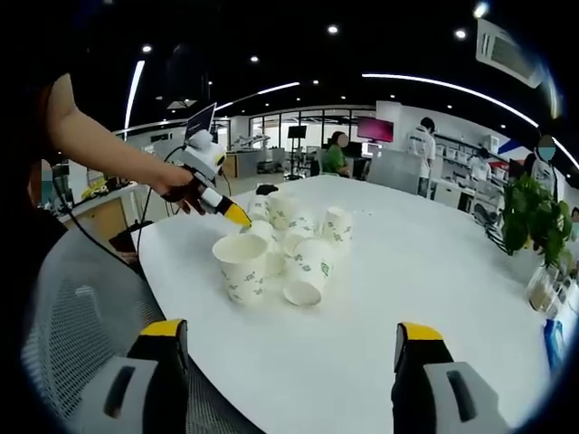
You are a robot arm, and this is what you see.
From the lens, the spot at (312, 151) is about 504.3 cm away.
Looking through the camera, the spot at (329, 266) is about 25.9 cm away.
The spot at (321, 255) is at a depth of 26.4 cm.
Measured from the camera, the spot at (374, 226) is 51.4 cm away.
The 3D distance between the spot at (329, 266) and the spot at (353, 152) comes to 382.0 cm.
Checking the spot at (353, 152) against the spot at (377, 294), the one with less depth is the spot at (377, 294).
